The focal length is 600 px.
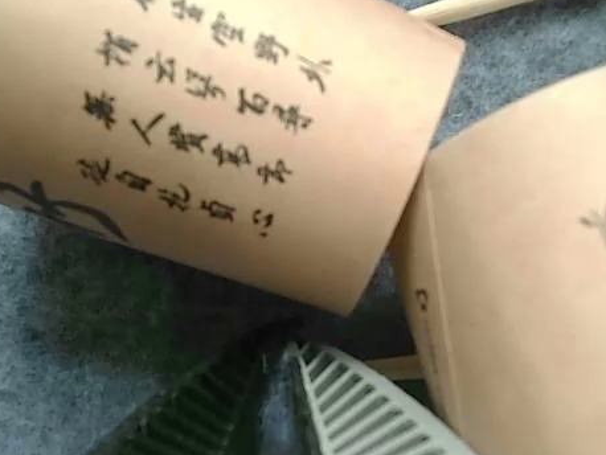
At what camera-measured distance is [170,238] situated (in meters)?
0.091

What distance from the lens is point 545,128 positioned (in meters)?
0.079

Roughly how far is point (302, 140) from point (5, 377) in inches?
4.27

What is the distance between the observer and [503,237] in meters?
0.079

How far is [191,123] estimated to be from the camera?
3.13 inches

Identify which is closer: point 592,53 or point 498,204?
point 498,204

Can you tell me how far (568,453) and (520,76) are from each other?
0.091 m

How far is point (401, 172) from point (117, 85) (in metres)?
0.039

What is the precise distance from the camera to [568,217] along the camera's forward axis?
0.245ft

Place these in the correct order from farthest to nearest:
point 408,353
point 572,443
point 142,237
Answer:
point 408,353 > point 142,237 > point 572,443

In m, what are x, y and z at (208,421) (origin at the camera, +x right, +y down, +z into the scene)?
(-0.016, 0.032, 0.098)

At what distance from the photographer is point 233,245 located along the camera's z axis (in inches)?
3.50

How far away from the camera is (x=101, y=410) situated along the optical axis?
0.141m

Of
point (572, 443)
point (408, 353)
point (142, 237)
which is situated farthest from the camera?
point (408, 353)

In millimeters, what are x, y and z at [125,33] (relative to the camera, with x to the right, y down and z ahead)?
(-23, -25, 77)

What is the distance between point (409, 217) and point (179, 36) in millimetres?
41

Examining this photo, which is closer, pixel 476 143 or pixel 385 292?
pixel 476 143

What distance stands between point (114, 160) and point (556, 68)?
101mm

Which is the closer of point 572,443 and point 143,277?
point 572,443

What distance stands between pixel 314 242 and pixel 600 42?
0.091 metres

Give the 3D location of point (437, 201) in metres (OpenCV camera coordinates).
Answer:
(0.019, -0.004, 0.086)

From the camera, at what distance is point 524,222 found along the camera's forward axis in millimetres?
77

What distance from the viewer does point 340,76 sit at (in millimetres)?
81
